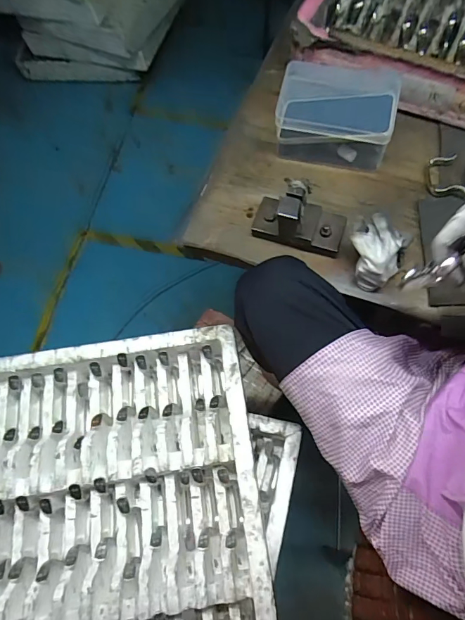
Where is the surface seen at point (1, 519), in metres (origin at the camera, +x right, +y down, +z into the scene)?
(-0.312, 0.288, 0.547)

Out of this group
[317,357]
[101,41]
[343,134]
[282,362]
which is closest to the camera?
[317,357]

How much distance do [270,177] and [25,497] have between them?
1.938 feet

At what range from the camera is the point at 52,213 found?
72.40 inches

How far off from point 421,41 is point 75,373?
2.682ft

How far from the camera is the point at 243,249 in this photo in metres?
0.62

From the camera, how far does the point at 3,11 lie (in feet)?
6.13

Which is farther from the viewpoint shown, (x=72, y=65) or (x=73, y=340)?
(x=72, y=65)

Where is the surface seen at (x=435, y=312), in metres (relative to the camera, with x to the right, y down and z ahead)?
(0.292, 0.006, 0.547)

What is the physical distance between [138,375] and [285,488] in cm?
28.2

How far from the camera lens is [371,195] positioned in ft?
2.12

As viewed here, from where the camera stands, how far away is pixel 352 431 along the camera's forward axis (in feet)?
1.49

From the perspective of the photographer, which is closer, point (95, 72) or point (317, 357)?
point (317, 357)

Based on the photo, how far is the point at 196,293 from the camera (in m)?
1.53

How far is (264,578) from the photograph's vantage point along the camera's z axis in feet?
1.49

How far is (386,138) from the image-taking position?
0.60 metres

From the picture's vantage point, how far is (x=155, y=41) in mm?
1973

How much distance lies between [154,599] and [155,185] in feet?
5.88

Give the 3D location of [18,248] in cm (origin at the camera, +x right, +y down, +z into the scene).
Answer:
(-86.1, -23.6, 175.8)

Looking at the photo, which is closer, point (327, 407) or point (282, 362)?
point (327, 407)

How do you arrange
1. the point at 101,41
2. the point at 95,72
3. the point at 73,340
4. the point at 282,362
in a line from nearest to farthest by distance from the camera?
1. the point at 282,362
2. the point at 73,340
3. the point at 101,41
4. the point at 95,72

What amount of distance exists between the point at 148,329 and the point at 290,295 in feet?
3.66

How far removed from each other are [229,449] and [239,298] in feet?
0.69
